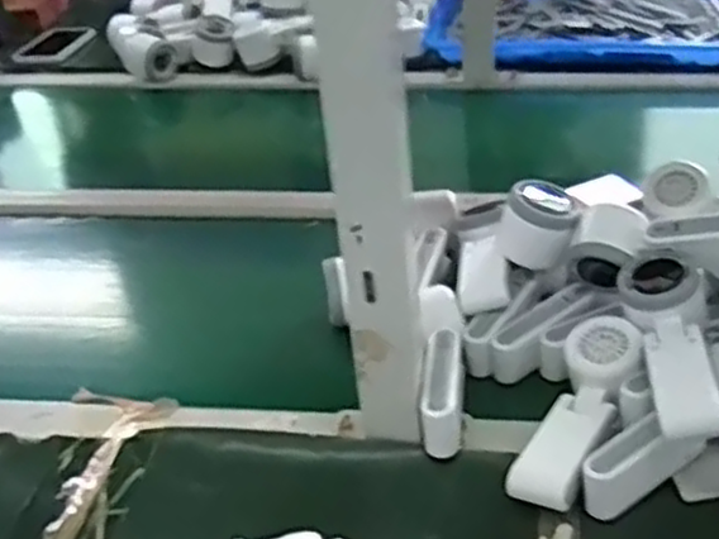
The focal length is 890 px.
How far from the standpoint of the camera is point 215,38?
1274mm

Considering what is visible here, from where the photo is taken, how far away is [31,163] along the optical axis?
181.8cm

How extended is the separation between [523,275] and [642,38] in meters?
0.607

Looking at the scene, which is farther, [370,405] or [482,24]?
[482,24]

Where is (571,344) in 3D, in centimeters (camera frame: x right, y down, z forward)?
(15.6, 5.5, 64.4)

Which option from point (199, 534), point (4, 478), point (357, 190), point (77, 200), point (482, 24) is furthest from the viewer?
point (482, 24)

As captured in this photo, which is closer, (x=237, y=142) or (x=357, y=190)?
(x=357, y=190)

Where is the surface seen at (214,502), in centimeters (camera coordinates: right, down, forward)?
(-9.6, 15.6, 60.4)

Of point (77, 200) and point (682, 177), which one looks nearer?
point (682, 177)

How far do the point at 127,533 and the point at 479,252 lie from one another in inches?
13.89

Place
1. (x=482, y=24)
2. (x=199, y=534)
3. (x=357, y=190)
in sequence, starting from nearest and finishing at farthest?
1. (x=357, y=190)
2. (x=199, y=534)
3. (x=482, y=24)

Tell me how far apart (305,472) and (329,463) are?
0.056 feet

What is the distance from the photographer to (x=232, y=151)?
73.51 inches

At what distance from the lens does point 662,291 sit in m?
0.624

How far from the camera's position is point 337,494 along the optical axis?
58.7cm

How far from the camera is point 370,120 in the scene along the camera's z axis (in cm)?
50.6

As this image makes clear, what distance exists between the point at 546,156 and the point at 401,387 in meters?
0.961

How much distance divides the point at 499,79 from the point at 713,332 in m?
0.621

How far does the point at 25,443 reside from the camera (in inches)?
26.79

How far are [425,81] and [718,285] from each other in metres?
0.643

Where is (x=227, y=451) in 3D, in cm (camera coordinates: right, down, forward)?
(-9.0, 12.5, 61.9)

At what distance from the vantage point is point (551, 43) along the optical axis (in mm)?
1212

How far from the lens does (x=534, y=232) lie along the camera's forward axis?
0.711m
